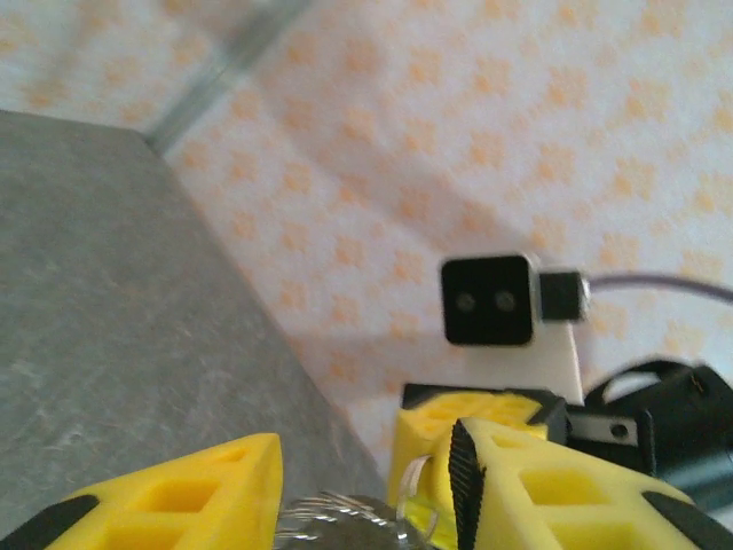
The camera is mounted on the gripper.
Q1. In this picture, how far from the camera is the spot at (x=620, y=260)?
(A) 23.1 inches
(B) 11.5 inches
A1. A

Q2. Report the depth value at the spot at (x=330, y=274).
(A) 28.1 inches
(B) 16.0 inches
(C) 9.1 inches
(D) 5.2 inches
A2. A

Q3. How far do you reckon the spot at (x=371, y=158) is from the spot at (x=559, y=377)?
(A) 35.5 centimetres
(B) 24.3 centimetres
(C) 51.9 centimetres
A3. C

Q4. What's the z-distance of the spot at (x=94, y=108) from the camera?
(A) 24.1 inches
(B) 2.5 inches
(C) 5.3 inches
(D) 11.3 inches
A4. A

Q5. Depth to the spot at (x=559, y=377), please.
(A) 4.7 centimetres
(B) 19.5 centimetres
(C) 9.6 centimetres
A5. B

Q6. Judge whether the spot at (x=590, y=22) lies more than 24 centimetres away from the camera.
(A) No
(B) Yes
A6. B

